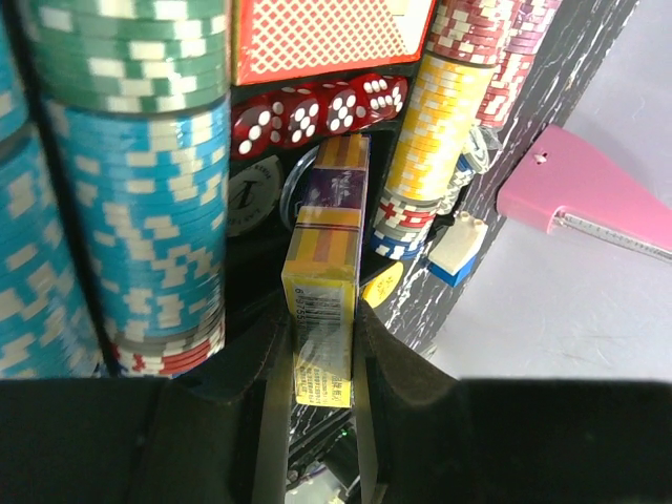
Seen from the camera, the card deck seen at (328,263) lies at a depth of 114 mm.
Seen from the camera, the surface at (148,330) lies at a depth of 120 mm.
Seen from the camera, the surface at (604,131) lies at a depth of 540 mm.
Seen from the camera, the surface at (204,270) lies at a depth of 117 mm.
Seen from the camera, the surface at (69,193) lies at a depth of 95 mm.
